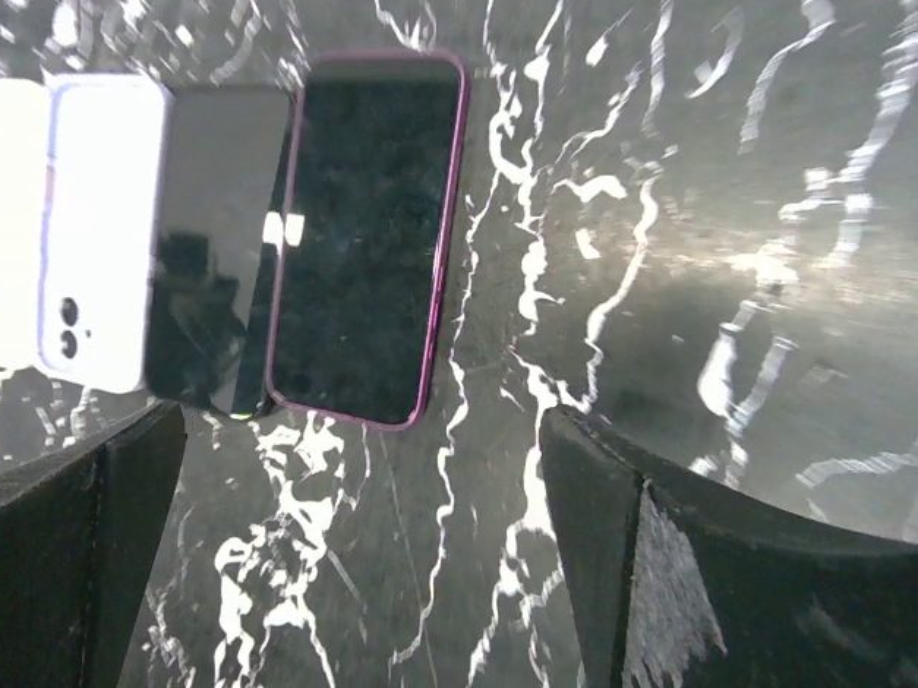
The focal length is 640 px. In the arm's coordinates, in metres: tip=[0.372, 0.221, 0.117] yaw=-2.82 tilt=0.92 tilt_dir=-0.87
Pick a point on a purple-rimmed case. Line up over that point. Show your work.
Purple-rimmed case: pixel (368, 236)
Where the gripper would land: (489, 377)
Error right in the picture ≈ -0.048 m
Error up in the picture ≈ 0.056 m
Picture right, in the arm's axes = (cos(yaw), sin(yaw)) = (cos(-2.82), sin(-2.82)) = (-0.949, -0.316)
Picture up, in the arm's axes = (-sin(yaw), cos(yaw)) = (0.316, -0.949)
Move = error right · picture right + error up · picture up = -0.048 · (-0.949, -0.316) + 0.056 · (0.316, -0.949) = (0.063, -0.038) m
Target = tip + move = (0.372, 0.221) + (0.063, -0.038) = (0.435, 0.183) m
Length of the move = √(0.063² + (-0.038)²) = 0.074 m
Already lined up (within 0.02 m)? 0.074 ≥ 0.02, so no
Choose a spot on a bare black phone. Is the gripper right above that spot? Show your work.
Bare black phone: pixel (218, 251)
Where the gripper would land: (489, 377)
Error right in the picture ≈ -0.123 m
Error up in the picture ≈ 0.054 m
Picture right, in the arm's axes = (cos(yaw), sin(yaw)) = (cos(-2.82), sin(-2.82)) = (-0.949, -0.316)
Picture up, in the arm's axes = (-sin(yaw), cos(yaw)) = (0.316, -0.949)
Move = error right · picture right + error up · picture up = -0.123 · (-0.949, -0.316) + 0.054 · (0.316, -0.949) = (0.134, -0.012) m
Target = tip + move = (0.372, 0.221) + (0.134, -0.012) = (0.506, 0.209) m
Length of the move = √(0.134² + (-0.012)²) = 0.135 m
Lined up (within 0.02 m)? 0.135 ≥ 0.02, so no
